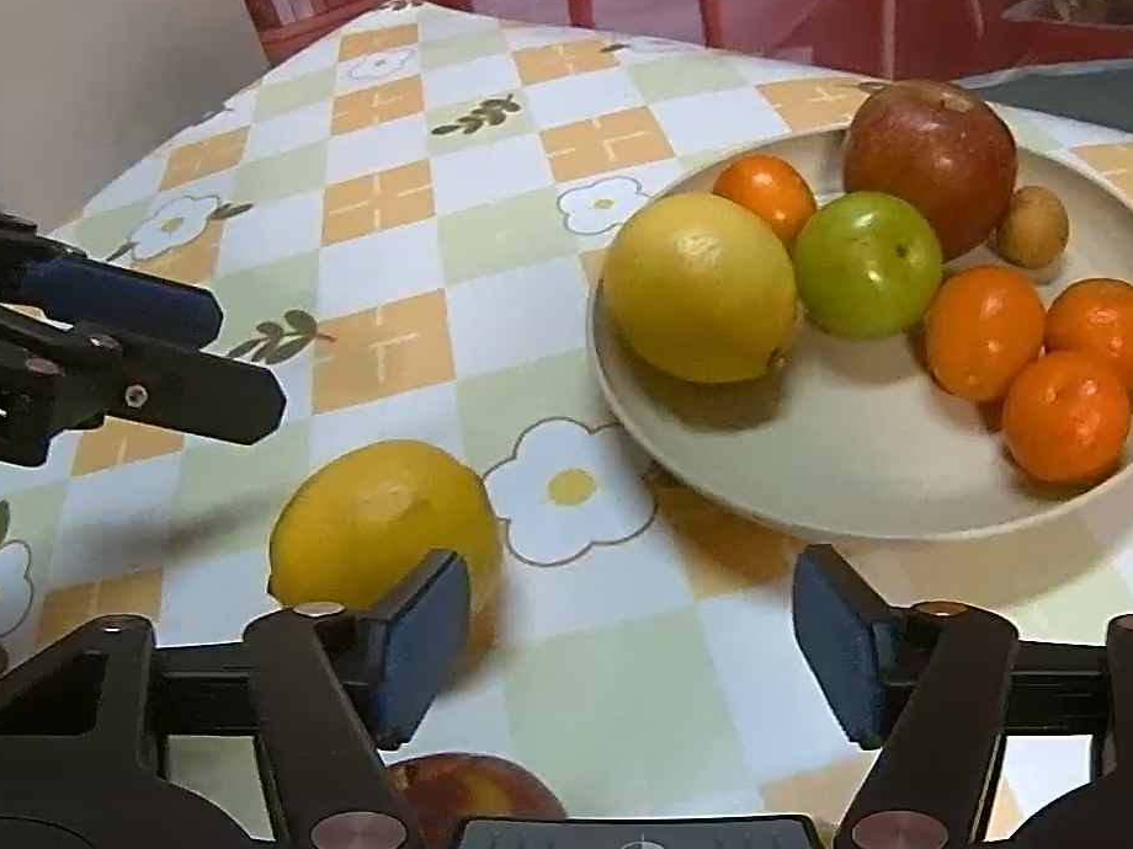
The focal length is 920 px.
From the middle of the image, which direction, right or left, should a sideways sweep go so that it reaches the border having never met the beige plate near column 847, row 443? left
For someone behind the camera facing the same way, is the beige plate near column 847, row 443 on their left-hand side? no
